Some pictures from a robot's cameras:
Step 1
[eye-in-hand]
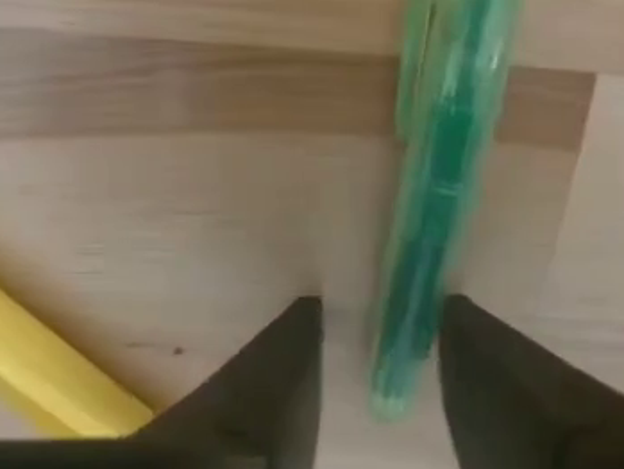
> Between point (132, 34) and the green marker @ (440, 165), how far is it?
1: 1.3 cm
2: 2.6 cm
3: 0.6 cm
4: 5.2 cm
4: 5.2 cm
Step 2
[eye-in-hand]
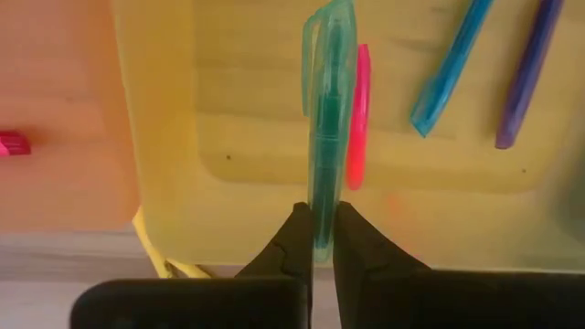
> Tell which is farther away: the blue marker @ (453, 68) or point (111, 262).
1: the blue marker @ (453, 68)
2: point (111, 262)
2: point (111, 262)
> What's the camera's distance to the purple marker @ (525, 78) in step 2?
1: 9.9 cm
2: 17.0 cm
2: 17.0 cm
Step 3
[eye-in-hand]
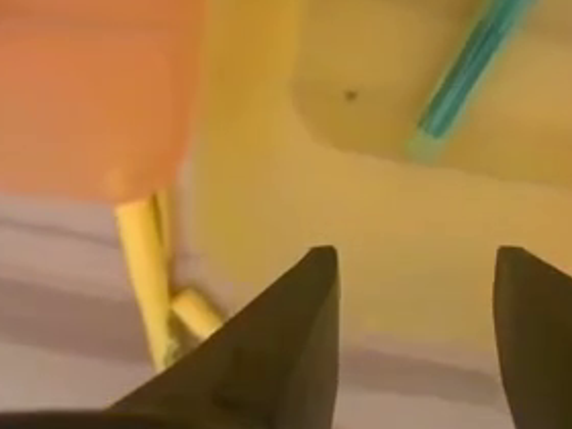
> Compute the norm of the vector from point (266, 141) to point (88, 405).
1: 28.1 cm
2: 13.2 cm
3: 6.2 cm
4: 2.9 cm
2: 13.2 cm
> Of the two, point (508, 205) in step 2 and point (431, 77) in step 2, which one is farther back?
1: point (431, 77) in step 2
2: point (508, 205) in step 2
2: point (508, 205) in step 2
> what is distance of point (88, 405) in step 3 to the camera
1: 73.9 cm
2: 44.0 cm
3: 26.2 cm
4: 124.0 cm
3: 26.2 cm
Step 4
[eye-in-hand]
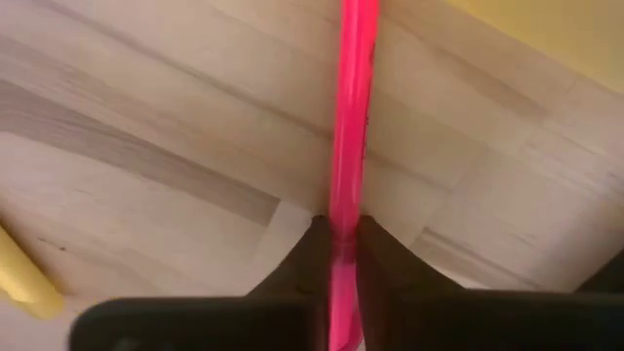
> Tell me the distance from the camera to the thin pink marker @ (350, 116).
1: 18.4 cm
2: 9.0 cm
2: 9.0 cm
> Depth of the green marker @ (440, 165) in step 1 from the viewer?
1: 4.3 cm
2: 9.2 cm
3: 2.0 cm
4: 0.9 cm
2: 9.2 cm
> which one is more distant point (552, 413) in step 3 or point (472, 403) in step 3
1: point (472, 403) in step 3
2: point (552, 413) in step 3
1: point (472, 403) in step 3
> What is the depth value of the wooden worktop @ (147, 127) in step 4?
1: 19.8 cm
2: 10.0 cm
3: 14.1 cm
2: 10.0 cm
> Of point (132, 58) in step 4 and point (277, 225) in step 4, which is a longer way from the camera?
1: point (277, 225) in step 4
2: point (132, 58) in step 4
1: point (277, 225) in step 4
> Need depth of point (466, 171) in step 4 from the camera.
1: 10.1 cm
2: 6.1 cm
1: 10.1 cm
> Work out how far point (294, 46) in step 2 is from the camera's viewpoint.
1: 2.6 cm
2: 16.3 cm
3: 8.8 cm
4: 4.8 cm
2: 16.3 cm
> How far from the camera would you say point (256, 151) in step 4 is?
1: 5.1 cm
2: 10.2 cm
2: 10.2 cm
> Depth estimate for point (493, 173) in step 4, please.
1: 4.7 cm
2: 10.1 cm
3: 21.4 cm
2: 10.1 cm
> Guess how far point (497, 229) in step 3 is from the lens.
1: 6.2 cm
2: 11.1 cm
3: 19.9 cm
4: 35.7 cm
3: 19.9 cm
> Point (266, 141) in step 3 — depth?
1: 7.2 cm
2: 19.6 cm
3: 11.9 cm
2: 19.6 cm
